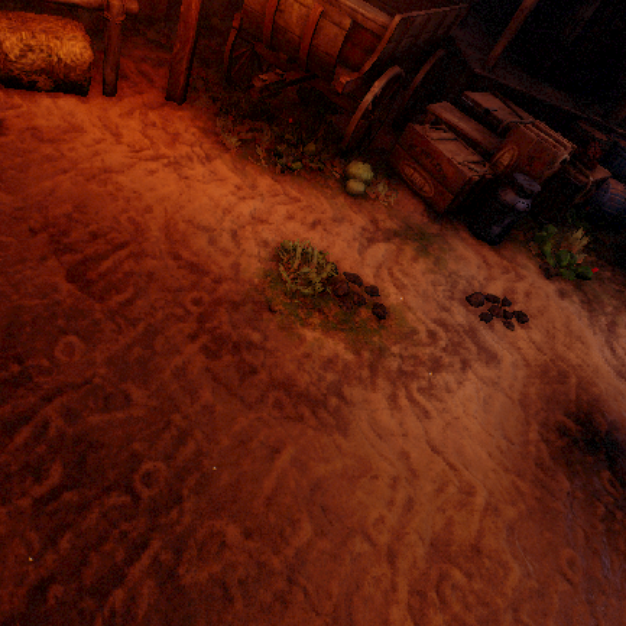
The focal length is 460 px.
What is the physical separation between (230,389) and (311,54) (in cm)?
346

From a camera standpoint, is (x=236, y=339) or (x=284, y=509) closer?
(x=284, y=509)

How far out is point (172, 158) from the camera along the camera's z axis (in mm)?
4478

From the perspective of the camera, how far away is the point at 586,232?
7.06m

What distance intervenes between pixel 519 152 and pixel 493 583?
4.68 metres

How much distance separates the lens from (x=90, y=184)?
3.80 m

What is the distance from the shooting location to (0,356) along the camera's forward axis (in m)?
2.56

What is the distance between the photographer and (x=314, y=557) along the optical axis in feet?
8.42

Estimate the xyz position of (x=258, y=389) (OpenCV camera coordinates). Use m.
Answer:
(-0.39, 0.53, 3.14)

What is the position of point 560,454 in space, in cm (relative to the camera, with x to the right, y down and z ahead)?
(195, 114, 391)

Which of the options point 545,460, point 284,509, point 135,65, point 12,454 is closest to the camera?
point 12,454

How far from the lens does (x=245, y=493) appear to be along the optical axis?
8.65 feet

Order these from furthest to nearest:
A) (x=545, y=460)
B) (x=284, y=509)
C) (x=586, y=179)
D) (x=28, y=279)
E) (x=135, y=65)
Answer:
(x=586, y=179) > (x=135, y=65) > (x=545, y=460) > (x=28, y=279) > (x=284, y=509)

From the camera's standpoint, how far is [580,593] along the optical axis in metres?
3.13

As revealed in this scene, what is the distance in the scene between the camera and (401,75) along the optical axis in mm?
5416

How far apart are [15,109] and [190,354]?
306 centimetres

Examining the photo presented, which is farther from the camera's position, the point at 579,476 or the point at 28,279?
the point at 579,476

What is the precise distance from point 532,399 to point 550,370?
54 centimetres

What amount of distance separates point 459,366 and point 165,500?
2.69m

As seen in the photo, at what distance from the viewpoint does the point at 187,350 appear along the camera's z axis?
3111 mm

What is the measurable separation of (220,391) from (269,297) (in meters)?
1.02

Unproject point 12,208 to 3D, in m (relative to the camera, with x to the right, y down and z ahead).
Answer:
(-2.29, -0.79, 3.32)

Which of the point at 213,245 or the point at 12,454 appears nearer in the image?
the point at 12,454
